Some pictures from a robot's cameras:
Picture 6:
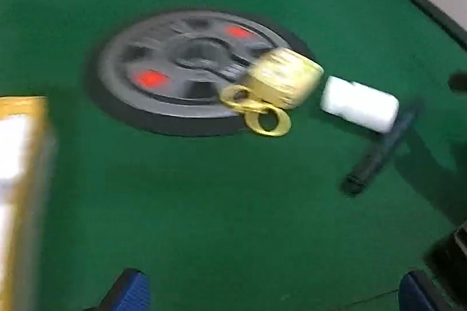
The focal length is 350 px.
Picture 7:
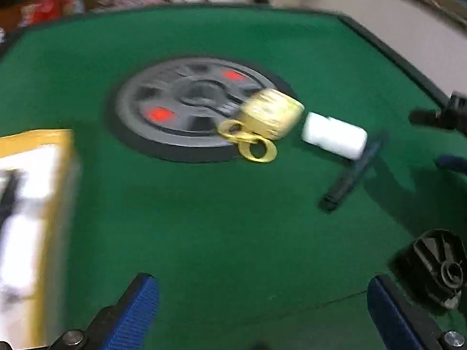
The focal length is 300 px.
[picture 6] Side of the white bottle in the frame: right.
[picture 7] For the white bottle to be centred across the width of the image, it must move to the left.
